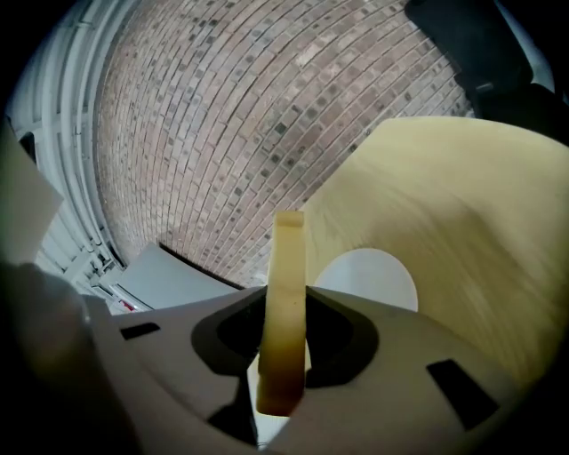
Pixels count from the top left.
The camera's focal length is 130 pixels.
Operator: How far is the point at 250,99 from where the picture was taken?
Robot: I'd estimate 43.9 centimetres.
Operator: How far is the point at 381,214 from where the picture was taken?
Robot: I'd estimate 19.2 centimetres.
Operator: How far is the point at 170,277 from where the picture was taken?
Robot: I'd estimate 92.9 centimetres.
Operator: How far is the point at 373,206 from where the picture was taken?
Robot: I'd estimate 21.5 centimetres.
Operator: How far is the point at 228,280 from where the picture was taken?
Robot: I'd estimate 135.7 centimetres.
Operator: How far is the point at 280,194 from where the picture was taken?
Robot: I'd estimate 70.5 centimetres.
